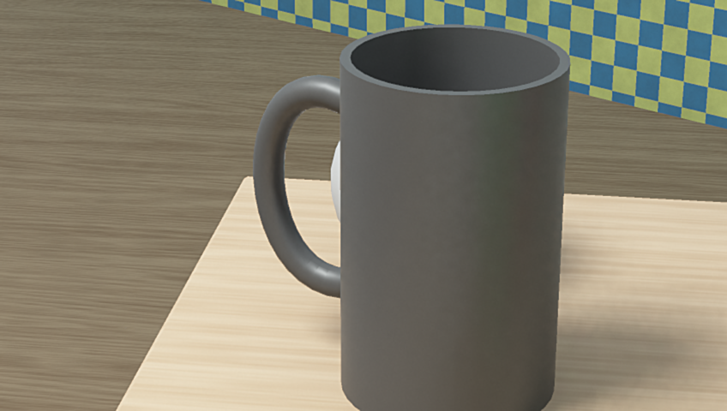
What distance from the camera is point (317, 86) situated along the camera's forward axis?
53.1 cm

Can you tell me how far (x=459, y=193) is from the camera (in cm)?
48.8

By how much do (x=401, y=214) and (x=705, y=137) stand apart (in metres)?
2.863

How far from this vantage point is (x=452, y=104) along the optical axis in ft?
1.569

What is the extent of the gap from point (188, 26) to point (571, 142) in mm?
1071

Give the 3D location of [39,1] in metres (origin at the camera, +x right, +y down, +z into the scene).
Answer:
(-0.759, -0.478, 4.121)

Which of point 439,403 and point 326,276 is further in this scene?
point 326,276

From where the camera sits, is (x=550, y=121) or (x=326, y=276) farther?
(x=326, y=276)

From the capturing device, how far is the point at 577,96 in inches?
137.79

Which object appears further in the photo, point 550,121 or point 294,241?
point 294,241

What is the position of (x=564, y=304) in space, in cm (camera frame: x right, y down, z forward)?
(6.8, 3.4, 59.9)

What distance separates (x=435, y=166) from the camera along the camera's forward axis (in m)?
0.486

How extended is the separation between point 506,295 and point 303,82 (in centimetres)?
9.2

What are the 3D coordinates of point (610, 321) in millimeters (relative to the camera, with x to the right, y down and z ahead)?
(82, 39, 587)

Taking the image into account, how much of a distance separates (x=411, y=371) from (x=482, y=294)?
0.032 meters

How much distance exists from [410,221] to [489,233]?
0.022 metres

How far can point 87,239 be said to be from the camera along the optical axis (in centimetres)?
284.3

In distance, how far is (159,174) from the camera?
10.194 feet

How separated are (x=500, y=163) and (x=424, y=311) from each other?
0.162 feet

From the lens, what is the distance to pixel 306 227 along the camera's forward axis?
0.660 m

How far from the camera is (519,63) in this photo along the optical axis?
531mm
